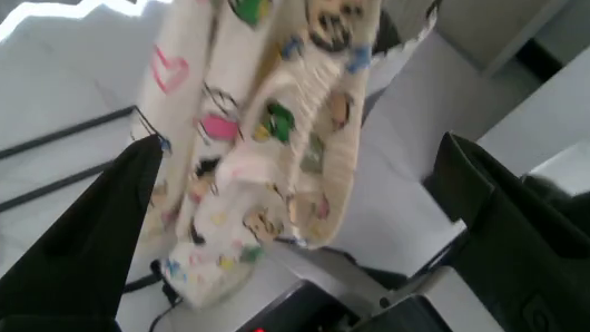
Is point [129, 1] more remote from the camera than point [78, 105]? yep
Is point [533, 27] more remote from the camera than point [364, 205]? yep
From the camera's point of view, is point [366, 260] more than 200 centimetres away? nope
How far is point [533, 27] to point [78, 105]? approximately 147.7 centimetres
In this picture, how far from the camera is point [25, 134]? approximately 91.0 centimetres
